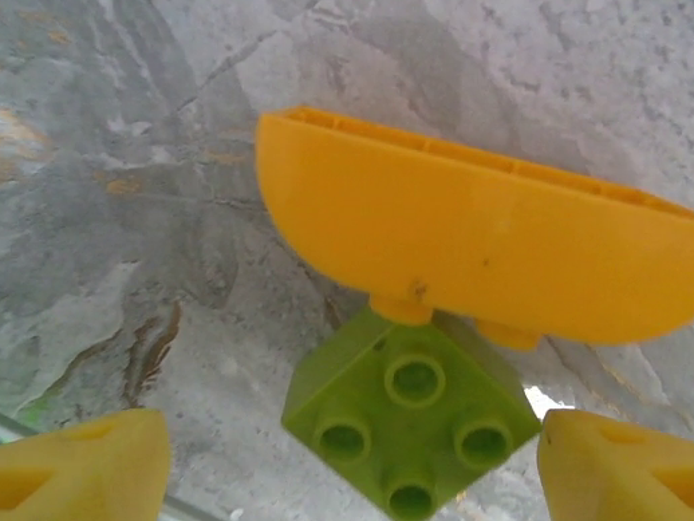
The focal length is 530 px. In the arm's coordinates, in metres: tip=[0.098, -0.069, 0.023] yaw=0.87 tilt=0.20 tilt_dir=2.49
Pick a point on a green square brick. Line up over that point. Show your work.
Green square brick: at (410, 422)
Spot straight below the gripper: (352, 438)
Error right in the picture ≈ 0.010 m
Error up in the picture ≈ 0.007 m
Picture right, in the arm's axes = (cos(yaw), sin(yaw)) = (cos(0.87), sin(0.87)) = (0.645, 0.764)
Picture up, in the arm's axes = (-sin(yaw), cos(yaw)) = (-0.764, 0.645)
Move = error right × picture right + error up × picture up = 0.010 × (0.645, 0.764) + 0.007 × (-0.764, 0.645) = (0.001, 0.012) m
New position = tip + move = (0.098, -0.069) + (0.001, 0.012) = (0.099, -0.057) m
Length of the move = √(0.001² + 0.012²) = 0.012 m
Lined up before the move (within 0.02 m)? 0.012 < 0.02, so yes
